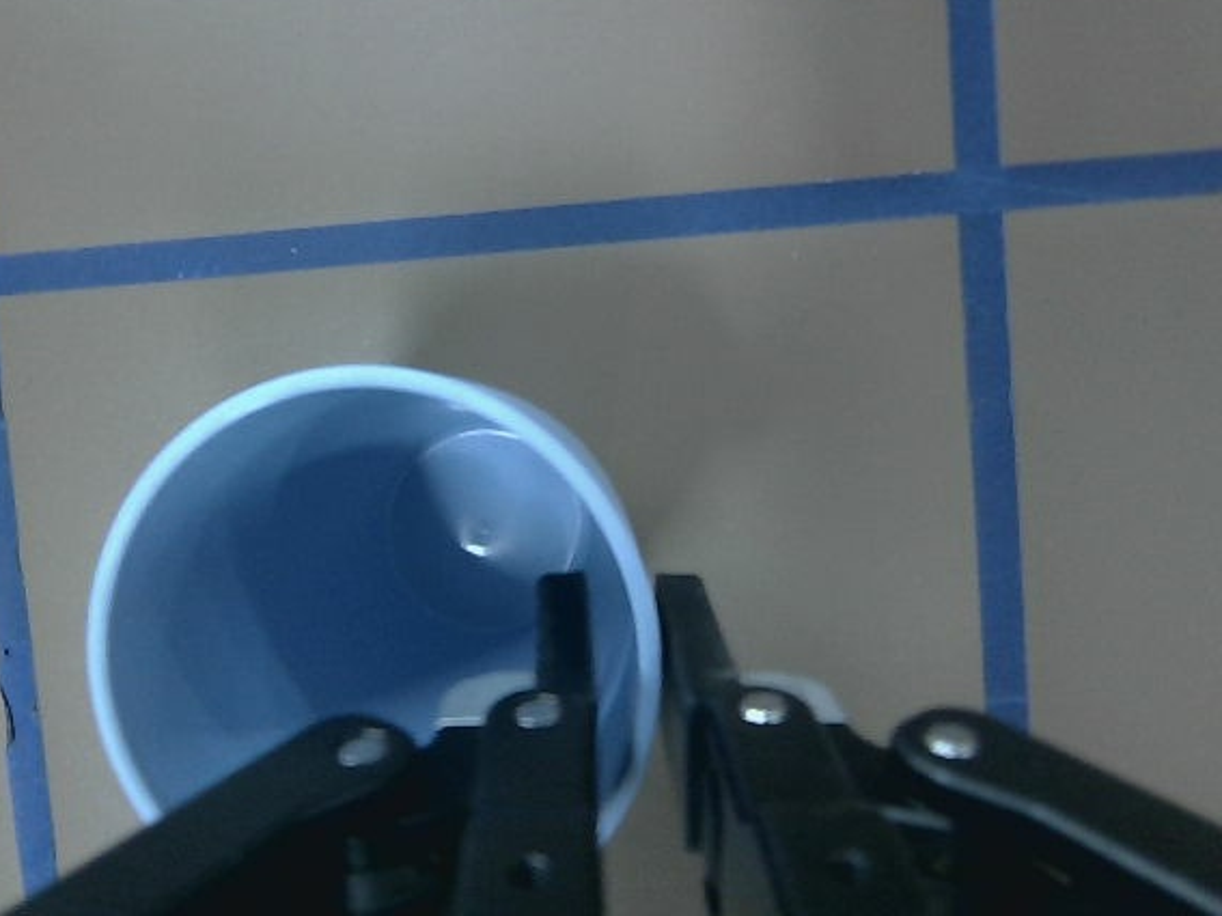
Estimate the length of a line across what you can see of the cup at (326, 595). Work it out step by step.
Real size ≈ 8.4 cm
Endpoints: (93, 585), (653, 609)
Apparent size = √((653 - 93)² + (609 - 585)²) = 561 px
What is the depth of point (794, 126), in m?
0.22
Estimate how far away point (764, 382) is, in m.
0.22
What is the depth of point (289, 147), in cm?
23.3
